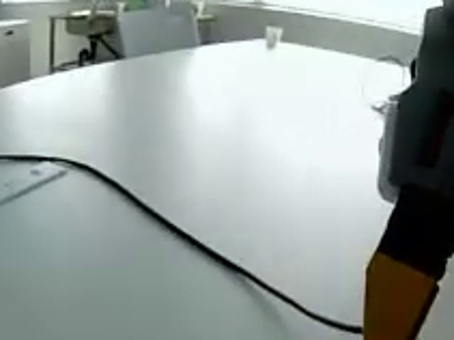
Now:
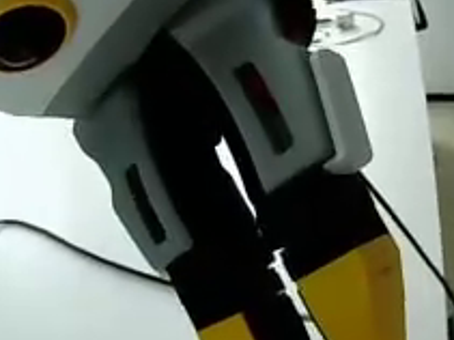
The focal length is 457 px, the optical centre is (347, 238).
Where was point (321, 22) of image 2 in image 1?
hidden
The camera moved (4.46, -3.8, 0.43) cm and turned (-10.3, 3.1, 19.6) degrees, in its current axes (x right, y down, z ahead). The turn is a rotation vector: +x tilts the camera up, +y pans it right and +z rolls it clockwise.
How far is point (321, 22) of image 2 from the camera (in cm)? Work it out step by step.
Match in image 1: hidden, so can't triangulate
Depth ≈ 109.9 cm
